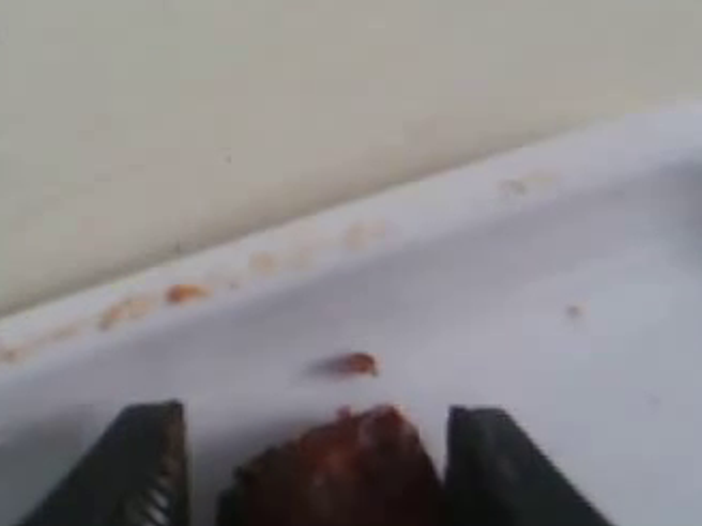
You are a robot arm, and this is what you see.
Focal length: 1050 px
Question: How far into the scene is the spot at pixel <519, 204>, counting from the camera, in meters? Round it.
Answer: 0.12m

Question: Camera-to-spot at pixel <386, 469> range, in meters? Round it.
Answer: 0.11m

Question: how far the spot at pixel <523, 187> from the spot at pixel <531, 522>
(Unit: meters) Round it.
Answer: 0.04m

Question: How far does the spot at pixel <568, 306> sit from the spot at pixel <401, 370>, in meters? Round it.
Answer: 0.02m

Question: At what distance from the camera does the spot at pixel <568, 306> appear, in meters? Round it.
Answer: 0.13m

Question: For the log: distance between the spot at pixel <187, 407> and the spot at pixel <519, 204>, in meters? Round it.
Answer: 0.05m

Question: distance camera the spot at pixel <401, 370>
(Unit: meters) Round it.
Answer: 0.13m

